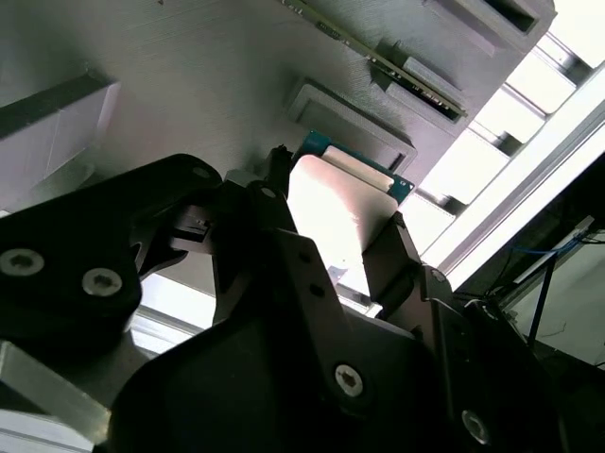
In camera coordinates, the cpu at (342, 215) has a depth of 0.14m.
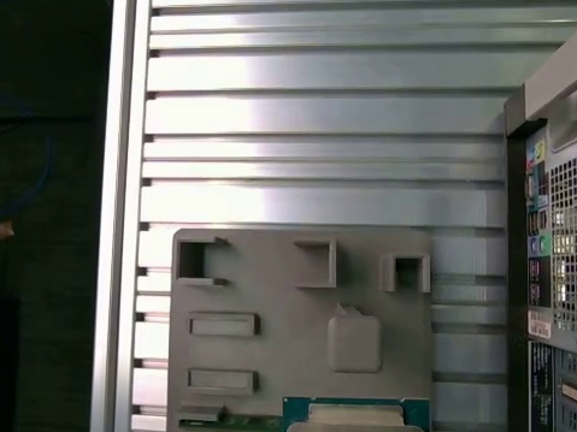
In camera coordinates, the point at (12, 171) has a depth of 1.34m.
